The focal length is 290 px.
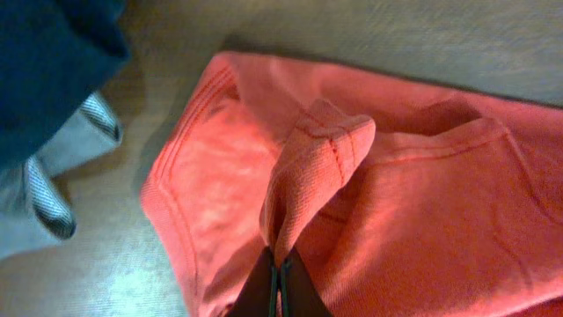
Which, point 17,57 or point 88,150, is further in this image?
point 88,150

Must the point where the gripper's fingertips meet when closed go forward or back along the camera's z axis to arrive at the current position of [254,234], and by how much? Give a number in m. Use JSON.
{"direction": "forward", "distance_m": 0.105}

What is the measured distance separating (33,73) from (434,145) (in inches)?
7.86

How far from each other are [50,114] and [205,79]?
0.269ft

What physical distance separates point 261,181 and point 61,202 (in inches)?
4.57

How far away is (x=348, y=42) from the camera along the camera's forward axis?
0.167m

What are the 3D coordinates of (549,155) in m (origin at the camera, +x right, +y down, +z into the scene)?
(0.177, -0.002, 0.187)

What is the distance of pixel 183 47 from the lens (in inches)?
6.44

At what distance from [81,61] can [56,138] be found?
3.00 inches

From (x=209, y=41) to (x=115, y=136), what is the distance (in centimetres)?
7.7

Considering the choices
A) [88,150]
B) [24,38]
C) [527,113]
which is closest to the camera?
[24,38]

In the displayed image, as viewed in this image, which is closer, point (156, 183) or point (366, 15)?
point (366, 15)

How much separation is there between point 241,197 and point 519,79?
0.194 metres

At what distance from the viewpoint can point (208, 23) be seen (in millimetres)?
160

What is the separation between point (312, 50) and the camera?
16.7 centimetres

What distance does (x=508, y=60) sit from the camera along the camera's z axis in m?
0.174

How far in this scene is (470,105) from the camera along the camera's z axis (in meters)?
0.180

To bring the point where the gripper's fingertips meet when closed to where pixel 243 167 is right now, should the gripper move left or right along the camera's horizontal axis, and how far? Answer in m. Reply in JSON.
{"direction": "left", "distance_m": 0.025}

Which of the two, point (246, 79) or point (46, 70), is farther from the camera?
point (246, 79)

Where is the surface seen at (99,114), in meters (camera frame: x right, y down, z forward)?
(-0.100, -0.025, 0.155)

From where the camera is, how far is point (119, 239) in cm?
20.5

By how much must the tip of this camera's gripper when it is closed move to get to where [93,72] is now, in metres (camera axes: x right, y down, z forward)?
(-0.063, -0.063, 0.000)

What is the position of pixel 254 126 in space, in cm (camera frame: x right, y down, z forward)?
(-1.7, -2.0, 17.6)

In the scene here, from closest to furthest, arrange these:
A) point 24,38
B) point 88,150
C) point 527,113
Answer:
point 24,38 < point 88,150 < point 527,113

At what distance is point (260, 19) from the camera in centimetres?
16.0

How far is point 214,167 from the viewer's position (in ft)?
0.613

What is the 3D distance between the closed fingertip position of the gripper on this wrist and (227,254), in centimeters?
11.7
